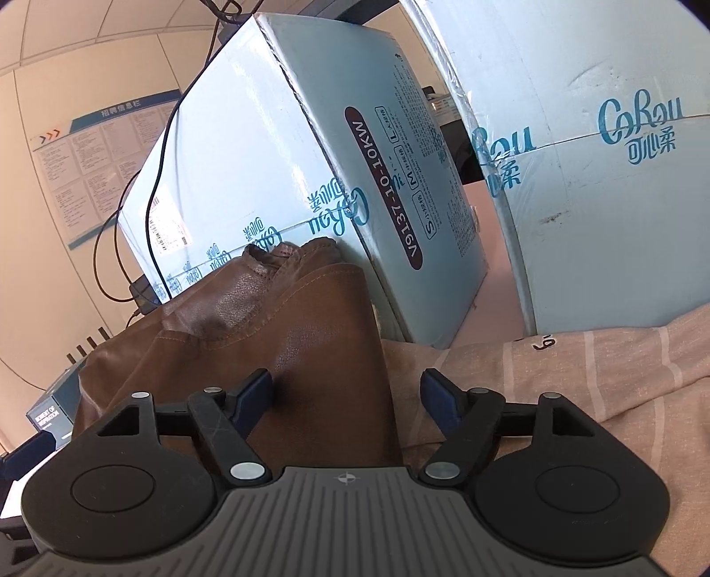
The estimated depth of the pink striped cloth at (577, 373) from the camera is 128 mm.
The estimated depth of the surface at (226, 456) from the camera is 60 mm.
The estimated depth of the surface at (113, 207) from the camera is 1535 mm.
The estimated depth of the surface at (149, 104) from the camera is 1689 mm.
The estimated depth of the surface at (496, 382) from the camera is 155 mm.
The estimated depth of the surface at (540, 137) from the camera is 102 mm.
